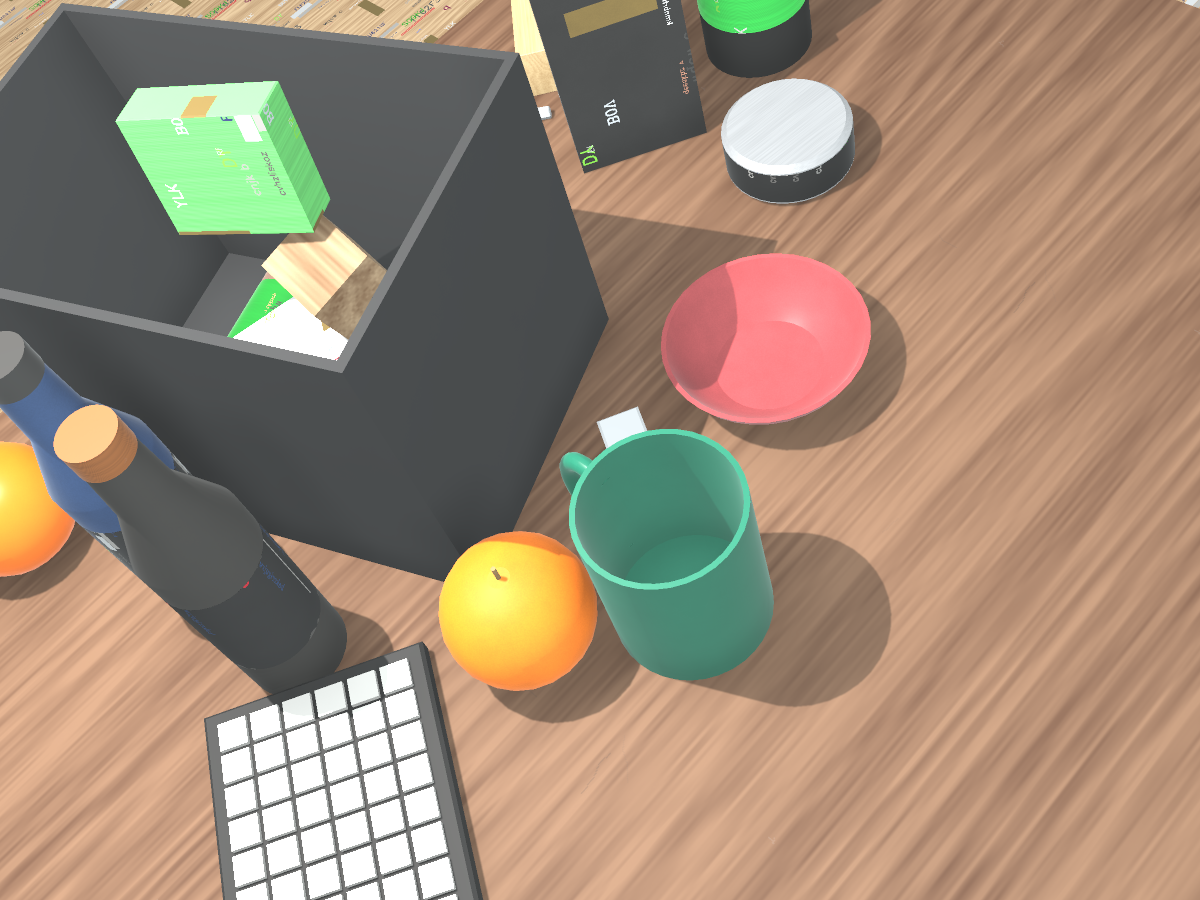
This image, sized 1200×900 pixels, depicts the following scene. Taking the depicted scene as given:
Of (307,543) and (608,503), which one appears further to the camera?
(307,543)

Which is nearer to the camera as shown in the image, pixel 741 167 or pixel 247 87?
pixel 247 87

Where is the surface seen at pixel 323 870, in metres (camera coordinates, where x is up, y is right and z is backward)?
(-0.213, -0.140, -0.673)

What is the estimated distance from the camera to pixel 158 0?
2.375 m

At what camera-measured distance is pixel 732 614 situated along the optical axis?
2.153ft

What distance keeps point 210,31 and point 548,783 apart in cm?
44.9

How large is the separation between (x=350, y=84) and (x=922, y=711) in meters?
0.451

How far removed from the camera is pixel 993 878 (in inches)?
24.39

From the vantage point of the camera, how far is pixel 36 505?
790mm

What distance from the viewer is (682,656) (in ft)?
2.221

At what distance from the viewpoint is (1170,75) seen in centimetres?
85.3

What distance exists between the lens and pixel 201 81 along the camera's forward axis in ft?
2.549

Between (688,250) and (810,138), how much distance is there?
10.4 centimetres

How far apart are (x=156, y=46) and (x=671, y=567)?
1.378 ft

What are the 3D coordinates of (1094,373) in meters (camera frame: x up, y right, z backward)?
(0.043, 0.280, -0.750)

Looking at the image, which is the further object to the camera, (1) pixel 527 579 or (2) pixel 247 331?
(2) pixel 247 331

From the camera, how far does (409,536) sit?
0.723 meters

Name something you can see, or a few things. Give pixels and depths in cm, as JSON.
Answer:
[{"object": "bowl", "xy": [766, 338], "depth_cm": 80.6}, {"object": "block", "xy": [327, 275], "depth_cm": 71.7}]
